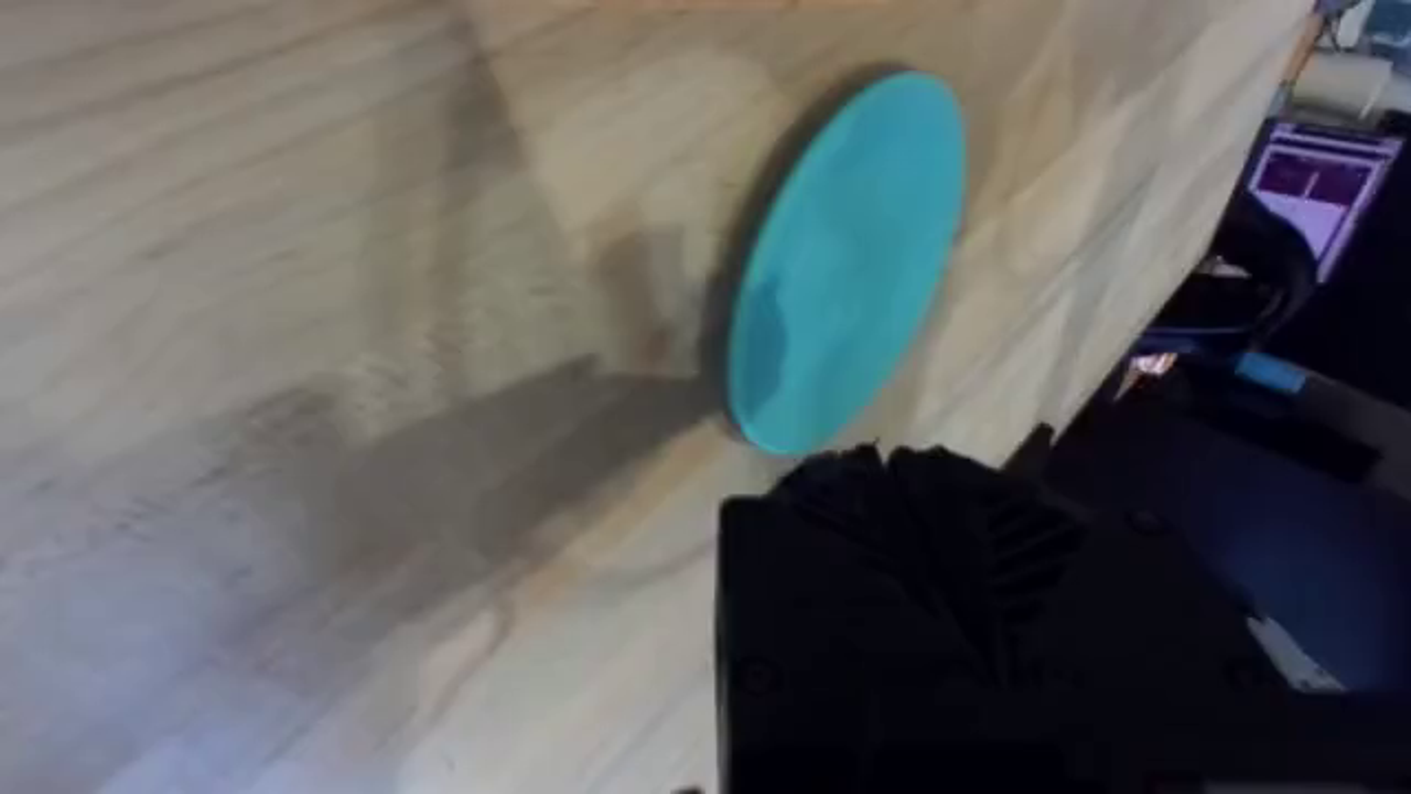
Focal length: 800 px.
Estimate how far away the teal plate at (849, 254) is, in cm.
22.0
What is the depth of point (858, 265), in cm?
23.6
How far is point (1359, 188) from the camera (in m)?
1.728
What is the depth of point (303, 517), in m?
0.135
